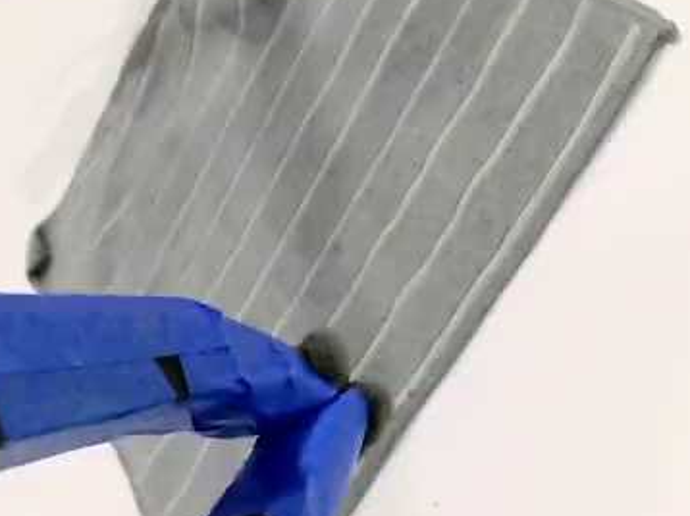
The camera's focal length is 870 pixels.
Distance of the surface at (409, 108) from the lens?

32.7 centimetres

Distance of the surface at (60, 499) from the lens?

44.2 centimetres

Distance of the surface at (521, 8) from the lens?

30.0 centimetres

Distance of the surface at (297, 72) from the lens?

38.1 centimetres

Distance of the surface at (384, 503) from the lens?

29.6 centimetres

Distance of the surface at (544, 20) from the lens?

29.2 centimetres

